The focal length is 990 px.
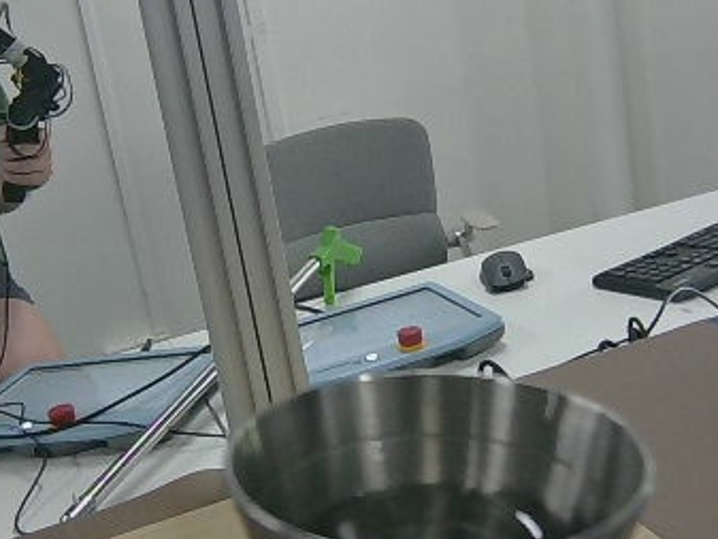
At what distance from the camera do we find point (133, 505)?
2.323ft

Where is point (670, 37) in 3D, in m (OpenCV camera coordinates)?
(0.788, -0.589, 2.509)

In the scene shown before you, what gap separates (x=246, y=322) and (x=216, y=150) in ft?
0.403

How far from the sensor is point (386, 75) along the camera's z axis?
9.091ft

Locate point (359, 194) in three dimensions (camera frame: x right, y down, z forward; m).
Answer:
(0.000, -0.184, 2.435)

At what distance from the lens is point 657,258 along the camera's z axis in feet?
4.403

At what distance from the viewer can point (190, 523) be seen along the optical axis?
2.103 ft

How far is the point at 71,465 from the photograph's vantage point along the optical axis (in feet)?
3.438

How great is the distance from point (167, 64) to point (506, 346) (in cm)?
63.7

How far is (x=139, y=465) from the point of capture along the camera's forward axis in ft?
3.269

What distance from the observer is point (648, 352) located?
2.700 ft

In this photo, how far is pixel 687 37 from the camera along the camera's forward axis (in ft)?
8.073

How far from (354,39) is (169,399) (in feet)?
5.914

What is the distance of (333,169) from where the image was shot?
2415 mm

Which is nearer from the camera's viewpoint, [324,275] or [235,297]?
[235,297]

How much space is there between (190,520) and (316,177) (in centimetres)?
181.2

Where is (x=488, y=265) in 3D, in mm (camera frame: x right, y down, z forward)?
(184, -6, 1403)

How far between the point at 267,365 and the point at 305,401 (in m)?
0.477

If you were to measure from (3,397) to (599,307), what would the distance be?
29.20 inches
